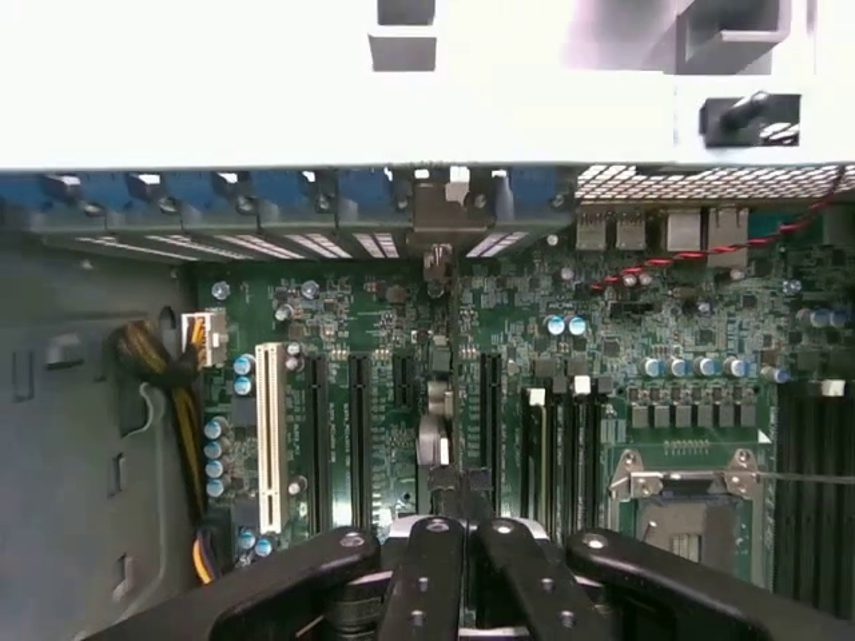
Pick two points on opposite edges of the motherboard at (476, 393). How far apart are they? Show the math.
True span ≈ 27.4 cm
Opposite edges: (204, 383), (777, 405)
Span in pixels = sqrt((777 - 204)^2 + (405 - 383)^2) = 573 px
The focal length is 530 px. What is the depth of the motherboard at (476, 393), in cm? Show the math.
Depth = focal length * true span / span in pixels = 530 * 27.4 / 573 = 25.3 cm
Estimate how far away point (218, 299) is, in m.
0.245
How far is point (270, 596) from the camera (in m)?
0.089
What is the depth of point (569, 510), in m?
0.251
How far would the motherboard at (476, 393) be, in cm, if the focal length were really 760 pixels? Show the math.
Depth = focal length * true span / span in pixels = 760 * 27.4 / 573 = 36.3 cm
